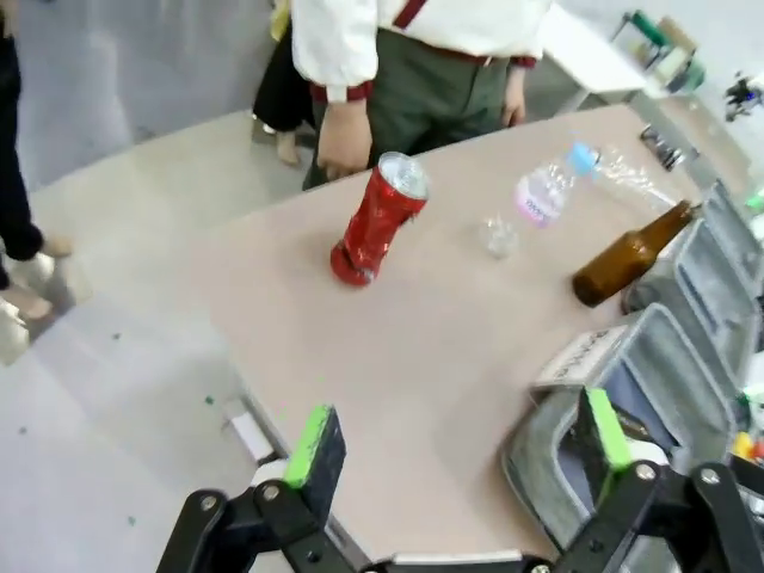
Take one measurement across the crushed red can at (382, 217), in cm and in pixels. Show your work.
Physical size ≈ 13.1 cm
Endpoints: (349, 283), (413, 158)
Size in the image = √((413 - 349)² + (283 - 158)²) = 140 px
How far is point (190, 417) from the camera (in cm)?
107.0
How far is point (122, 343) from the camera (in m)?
1.088
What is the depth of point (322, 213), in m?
0.454
